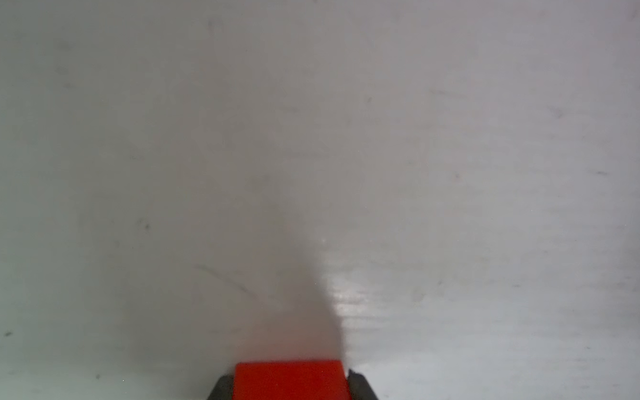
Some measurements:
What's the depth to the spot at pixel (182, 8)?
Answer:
About 6.4 centimetres.
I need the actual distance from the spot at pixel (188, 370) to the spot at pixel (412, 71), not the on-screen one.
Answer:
That's roughly 9.6 centimetres.
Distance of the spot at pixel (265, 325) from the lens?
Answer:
9.1 centimetres from the camera.
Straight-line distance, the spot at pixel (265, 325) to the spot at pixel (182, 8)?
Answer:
Roughly 7.6 centimetres in a straight line.
